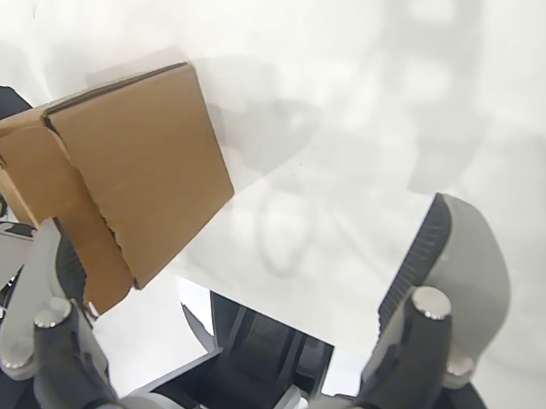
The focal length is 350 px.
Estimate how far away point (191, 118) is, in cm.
16.9
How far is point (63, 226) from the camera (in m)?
0.120
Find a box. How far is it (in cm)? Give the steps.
Position in the image: (124, 161)
Edges: (78, 94), (147, 282)
Size in pixels = sqrt((147 - 78)^2 + (282 - 94)^2) = 200 px
True size ≈ 8.1 cm
Distance from the camera = focal length * true size / size in pixels = 350 * 8.1 / 200 = 14.2 cm
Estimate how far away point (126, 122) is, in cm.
13.4
